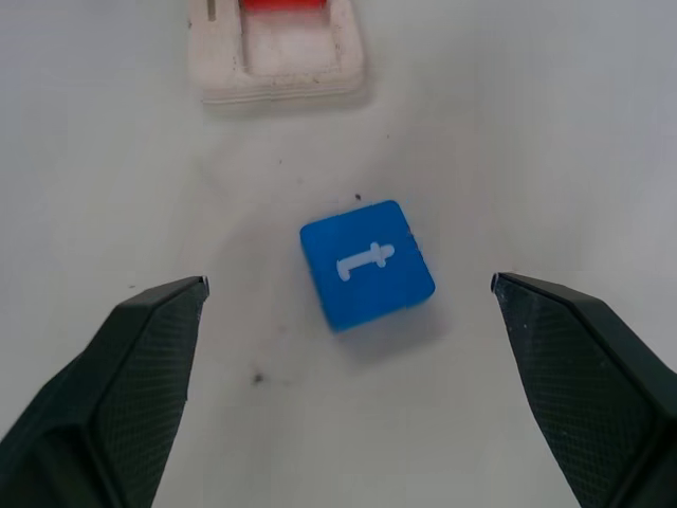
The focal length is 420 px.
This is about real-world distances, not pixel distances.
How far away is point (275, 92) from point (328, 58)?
0.02 m

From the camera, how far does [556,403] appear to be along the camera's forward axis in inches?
2.98

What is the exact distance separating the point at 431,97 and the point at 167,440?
144 mm

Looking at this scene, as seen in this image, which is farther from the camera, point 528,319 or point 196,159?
point 196,159

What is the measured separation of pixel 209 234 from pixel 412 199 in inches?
2.71

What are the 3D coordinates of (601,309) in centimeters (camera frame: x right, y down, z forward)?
(4.7, 1.0, 7.3)

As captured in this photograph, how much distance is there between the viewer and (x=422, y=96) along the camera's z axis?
0.525ft

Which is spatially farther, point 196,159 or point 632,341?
point 196,159

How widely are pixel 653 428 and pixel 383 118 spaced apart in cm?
12.7

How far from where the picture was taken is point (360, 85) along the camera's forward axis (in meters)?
0.16

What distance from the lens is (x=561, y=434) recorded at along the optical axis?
0.07 metres

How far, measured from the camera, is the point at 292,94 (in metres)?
0.15

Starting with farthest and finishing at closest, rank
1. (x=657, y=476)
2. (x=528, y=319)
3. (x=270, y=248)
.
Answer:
(x=270, y=248), (x=528, y=319), (x=657, y=476)

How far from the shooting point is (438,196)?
14.5 cm

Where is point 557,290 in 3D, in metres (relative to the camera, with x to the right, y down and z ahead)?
(0.045, 0.007, 0.082)

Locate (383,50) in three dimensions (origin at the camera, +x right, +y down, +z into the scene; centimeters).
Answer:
(2.0, -8.0, 16.4)

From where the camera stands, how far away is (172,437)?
0.08 metres

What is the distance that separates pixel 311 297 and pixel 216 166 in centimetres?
5.7

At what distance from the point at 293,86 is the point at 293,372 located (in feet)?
0.33

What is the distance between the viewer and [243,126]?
150 mm

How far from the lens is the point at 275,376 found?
0.12 m

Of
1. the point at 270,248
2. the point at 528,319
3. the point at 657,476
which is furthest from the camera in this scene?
the point at 270,248

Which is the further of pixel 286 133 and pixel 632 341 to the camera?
pixel 286 133
